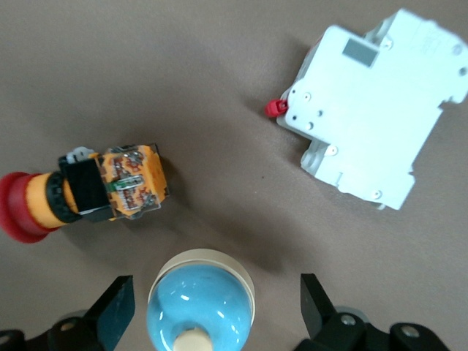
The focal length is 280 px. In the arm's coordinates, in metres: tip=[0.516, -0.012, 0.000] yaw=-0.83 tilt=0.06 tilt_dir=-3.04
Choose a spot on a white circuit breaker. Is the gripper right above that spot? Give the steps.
White circuit breaker: at (366, 95)
Where the gripper would land: (217, 279)
Error right in the picture ≈ 0.069 m
Error up in the picture ≈ 0.099 m
Picture right, in the arm's axes = (cos(yaw), sin(yaw)) = (cos(-0.83), sin(-0.83)) = (0.675, -0.738)
Picture up, in the arm's axes = (-sin(yaw), cos(yaw)) = (0.738, 0.675)
Move = error right × picture right + error up × picture up = 0.069 × (0.675, -0.738) + 0.099 × (0.738, 0.675) = (0.120, 0.016) m
Goal = tip + move = (0.516, -0.012) + (0.120, 0.016) = (0.636, 0.004) m
Distance to move = √(0.120² + 0.016²) = 0.121 m
Lined up (within 0.02 m)? 0.121 ≥ 0.02, so no
